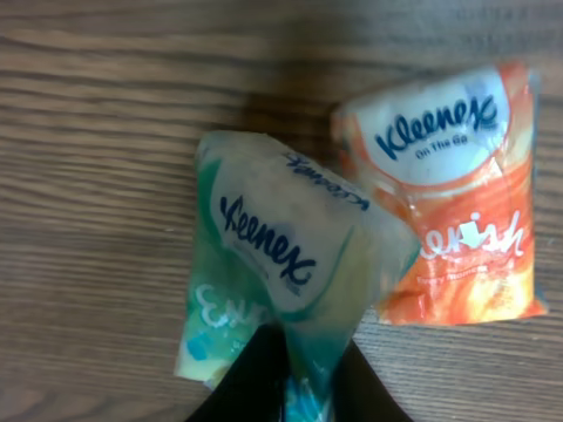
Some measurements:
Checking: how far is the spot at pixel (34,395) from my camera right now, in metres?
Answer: Around 0.200 metres
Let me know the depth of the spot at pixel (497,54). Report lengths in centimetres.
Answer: Around 11.0 centimetres
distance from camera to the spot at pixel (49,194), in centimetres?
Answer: Around 15.1 centimetres
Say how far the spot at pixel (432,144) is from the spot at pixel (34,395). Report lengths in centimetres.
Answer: Around 22.3 centimetres
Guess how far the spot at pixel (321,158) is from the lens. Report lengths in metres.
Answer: Around 0.130 metres
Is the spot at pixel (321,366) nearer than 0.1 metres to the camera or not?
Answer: Yes
